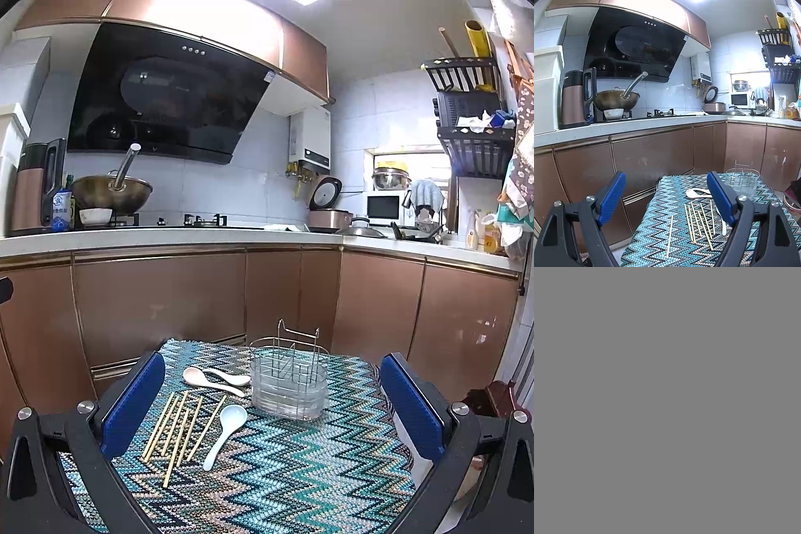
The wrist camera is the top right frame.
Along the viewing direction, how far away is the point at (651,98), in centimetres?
Roughly 127.0 cm
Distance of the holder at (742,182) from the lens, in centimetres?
Roughly 39.4 cm
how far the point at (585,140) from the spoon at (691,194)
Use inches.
Roughly 19.8 in
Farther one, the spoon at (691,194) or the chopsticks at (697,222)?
The spoon
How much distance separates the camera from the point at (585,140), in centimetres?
Roughly 42.2 cm
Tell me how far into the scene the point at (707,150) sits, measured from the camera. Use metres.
Roughly 1.014 m
